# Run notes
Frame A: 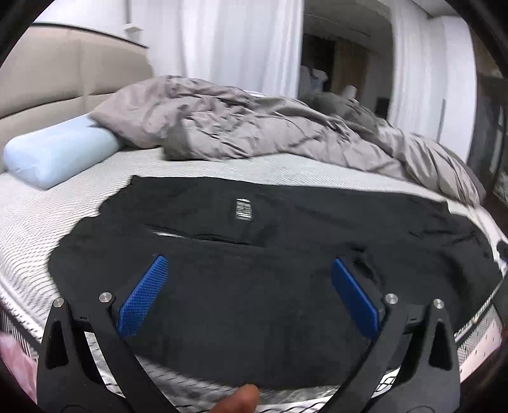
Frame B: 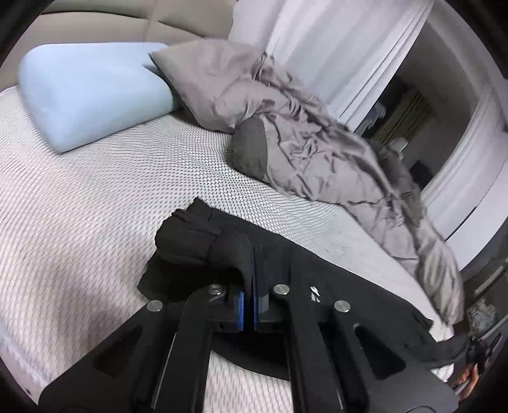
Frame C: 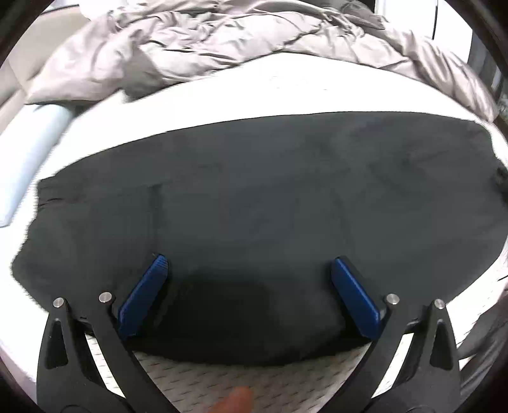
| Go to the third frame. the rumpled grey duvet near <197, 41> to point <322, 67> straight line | 36.5 centimetres. |
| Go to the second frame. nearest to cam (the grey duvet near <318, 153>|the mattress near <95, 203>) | The mattress. |
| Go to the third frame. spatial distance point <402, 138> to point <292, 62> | 39.8 centimetres. |
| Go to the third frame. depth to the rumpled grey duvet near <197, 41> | 40.3 centimetres. |
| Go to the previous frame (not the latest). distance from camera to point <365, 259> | 53.9 centimetres. |
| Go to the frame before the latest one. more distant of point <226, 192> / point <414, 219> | Point <414, 219>. |
